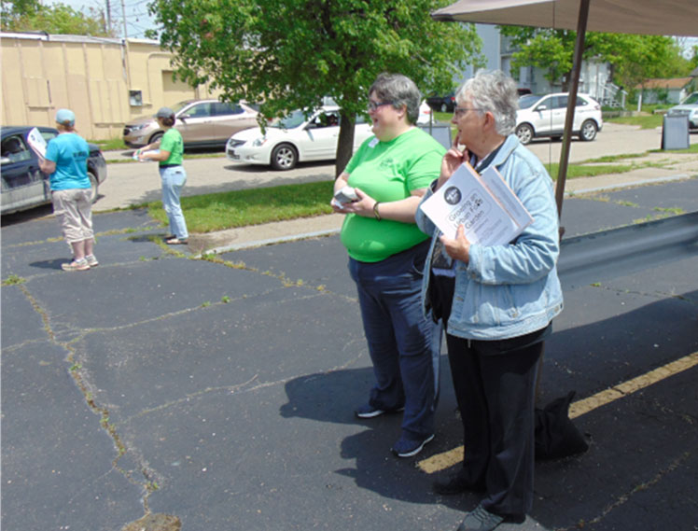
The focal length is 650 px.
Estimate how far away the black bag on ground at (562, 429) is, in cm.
333.8
